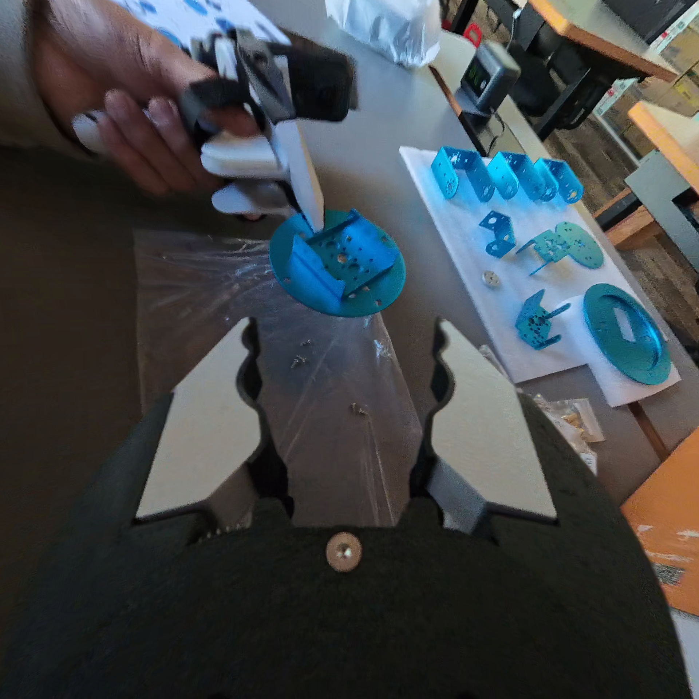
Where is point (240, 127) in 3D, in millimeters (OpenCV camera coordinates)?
(-63, -128, 169)

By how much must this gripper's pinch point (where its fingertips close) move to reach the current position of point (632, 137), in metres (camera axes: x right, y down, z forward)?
(2.918, -2.173, 2.874)

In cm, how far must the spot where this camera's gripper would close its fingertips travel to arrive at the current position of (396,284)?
4.1

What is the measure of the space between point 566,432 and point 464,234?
0.738ft

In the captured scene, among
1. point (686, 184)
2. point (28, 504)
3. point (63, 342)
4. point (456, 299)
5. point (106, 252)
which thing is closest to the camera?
point (28, 504)

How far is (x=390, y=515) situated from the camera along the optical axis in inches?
7.53

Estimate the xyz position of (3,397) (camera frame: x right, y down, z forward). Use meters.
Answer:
(-0.184, 0.025, 0.156)

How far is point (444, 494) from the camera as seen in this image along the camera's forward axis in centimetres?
6.9

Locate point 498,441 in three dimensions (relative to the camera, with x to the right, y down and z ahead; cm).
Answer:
(3.7, 2.3, 7.3)

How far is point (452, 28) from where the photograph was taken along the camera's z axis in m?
1.781

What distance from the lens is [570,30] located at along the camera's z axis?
994mm

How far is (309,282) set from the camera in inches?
6.18

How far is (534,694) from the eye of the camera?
36 millimetres

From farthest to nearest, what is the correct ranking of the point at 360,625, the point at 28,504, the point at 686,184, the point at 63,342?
1. the point at 686,184
2. the point at 63,342
3. the point at 28,504
4. the point at 360,625

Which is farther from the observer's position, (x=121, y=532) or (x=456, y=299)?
(x=456, y=299)

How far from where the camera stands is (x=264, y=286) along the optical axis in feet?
0.756

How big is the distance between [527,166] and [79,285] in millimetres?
520

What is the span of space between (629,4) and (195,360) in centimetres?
264.8

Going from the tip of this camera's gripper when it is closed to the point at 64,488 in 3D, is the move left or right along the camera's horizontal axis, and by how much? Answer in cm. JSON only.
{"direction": "left", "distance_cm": 14.4}

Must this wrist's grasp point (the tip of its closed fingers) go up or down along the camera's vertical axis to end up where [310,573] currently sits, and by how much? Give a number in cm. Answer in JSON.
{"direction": "down", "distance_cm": 5.1}

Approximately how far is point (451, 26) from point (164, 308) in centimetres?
260.8

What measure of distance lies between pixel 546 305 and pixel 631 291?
0.573 ft

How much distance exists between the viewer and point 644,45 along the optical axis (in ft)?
4.234

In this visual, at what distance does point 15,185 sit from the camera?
0.203 m

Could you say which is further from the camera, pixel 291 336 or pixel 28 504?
pixel 291 336

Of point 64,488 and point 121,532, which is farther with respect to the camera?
point 64,488

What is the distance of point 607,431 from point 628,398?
0.040 meters
